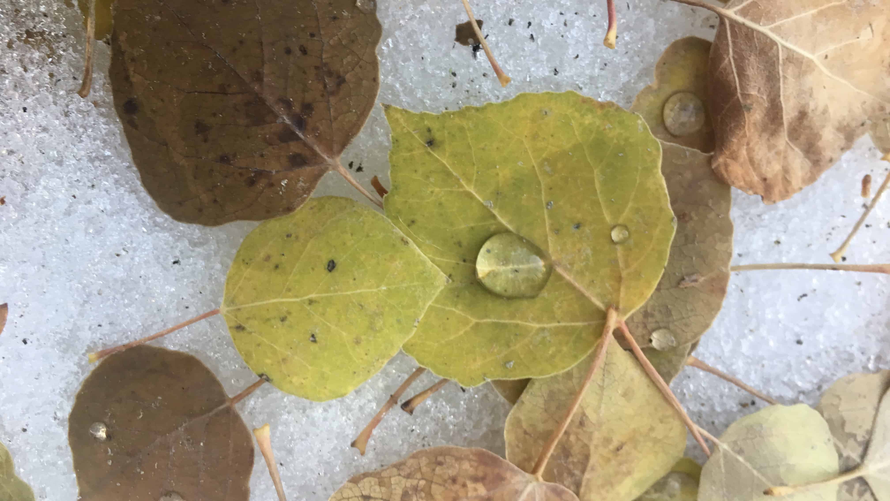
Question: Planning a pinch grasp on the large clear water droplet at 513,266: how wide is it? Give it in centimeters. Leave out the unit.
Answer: 1.1

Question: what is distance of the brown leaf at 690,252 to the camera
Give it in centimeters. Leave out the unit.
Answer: 11.2

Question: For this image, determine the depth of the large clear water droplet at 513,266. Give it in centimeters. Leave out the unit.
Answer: 10.4

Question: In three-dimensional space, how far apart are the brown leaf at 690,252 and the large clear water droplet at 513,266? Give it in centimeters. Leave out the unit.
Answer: 3.0

